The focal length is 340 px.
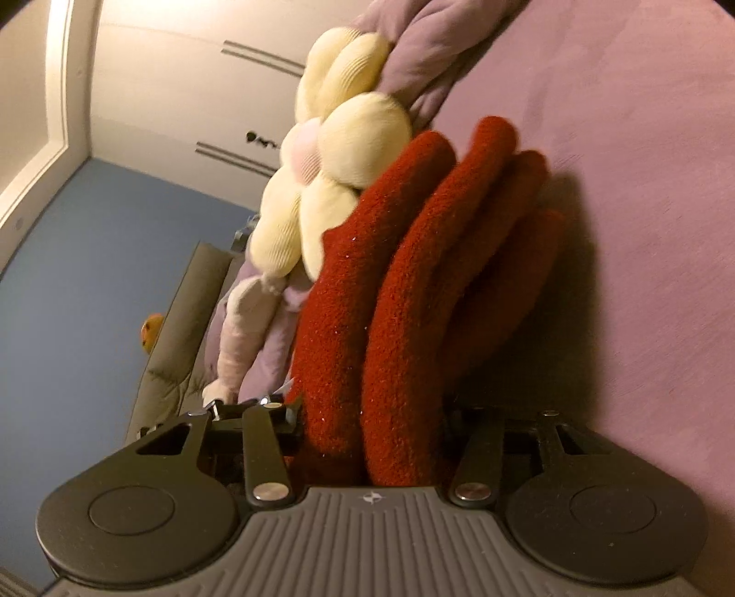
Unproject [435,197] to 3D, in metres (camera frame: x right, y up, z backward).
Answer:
(0.019, 0.034, -0.099)

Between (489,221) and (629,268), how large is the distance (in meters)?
0.071

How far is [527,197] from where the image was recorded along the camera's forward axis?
0.114 m

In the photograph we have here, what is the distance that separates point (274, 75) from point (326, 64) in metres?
1.543

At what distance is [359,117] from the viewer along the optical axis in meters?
0.401

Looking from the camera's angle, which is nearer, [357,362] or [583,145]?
[357,362]

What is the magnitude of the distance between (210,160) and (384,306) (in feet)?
8.646

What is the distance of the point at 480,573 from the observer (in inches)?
1.45

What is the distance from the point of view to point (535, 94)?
20.4cm

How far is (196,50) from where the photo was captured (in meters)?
1.431

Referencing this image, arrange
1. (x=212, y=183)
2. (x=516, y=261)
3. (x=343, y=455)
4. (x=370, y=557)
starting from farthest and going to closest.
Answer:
(x=212, y=183) > (x=516, y=261) > (x=343, y=455) > (x=370, y=557)

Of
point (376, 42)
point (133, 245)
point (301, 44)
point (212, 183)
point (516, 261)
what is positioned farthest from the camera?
point (212, 183)

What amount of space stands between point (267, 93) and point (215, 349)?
1.595m

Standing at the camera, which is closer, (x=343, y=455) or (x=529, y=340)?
(x=343, y=455)

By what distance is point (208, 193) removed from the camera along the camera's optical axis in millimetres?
2447

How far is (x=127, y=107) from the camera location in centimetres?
171.4

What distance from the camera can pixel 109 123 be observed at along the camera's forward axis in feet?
5.931

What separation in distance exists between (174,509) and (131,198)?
9.806 feet

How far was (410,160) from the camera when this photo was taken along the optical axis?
107 millimetres

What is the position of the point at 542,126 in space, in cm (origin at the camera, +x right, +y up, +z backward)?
(11.7, 12.6, -19.0)

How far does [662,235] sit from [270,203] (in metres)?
0.694

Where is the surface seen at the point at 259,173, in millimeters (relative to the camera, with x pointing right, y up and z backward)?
(-823, 989, -2250)

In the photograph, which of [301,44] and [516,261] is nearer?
[516,261]
